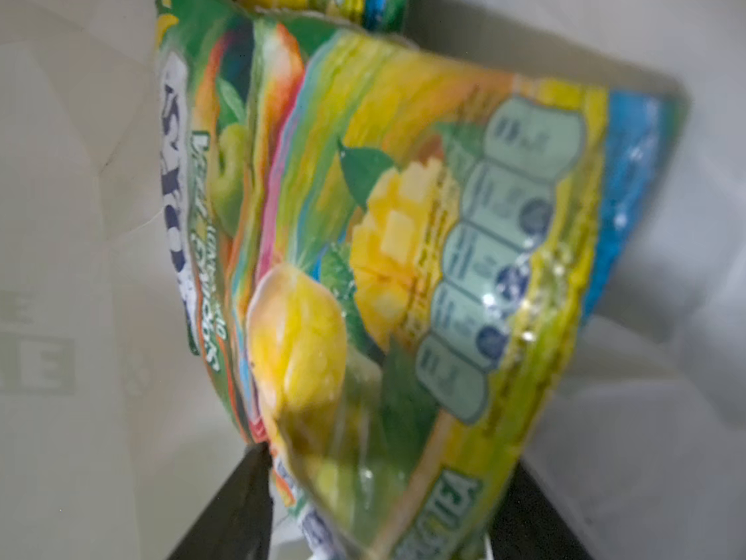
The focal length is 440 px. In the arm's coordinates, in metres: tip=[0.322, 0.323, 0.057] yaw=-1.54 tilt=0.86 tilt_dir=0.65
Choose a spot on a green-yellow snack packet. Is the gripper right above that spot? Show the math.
Green-yellow snack packet: pixel (427, 265)
Where the gripper would land: (375, 469)
Gap right in the image ≈ 0.024 m
Gap up in the image ≈ 0.037 m
Image right, in the arm's axes = (cos(yaw), sin(yaw)) = (cos(-1.54), sin(-1.54)) = (0.031, -1.000)
Image up, in the arm's axes = (-sin(yaw), cos(yaw)) = (1.000, 0.031)
Move = gap right × image right + gap up × image up = 0.024 × (0.031, -1.000) + 0.037 × (1.000, 0.031) = (0.038, -0.023) m
Goal = tip + move = (0.322, 0.323) + (0.038, -0.023) = (0.360, 0.300) m
Distance to move = √(0.038² + (-0.023)²) = 0.044 m
Lined up (within 0.02 m)? 0.044 ≥ 0.02, so no
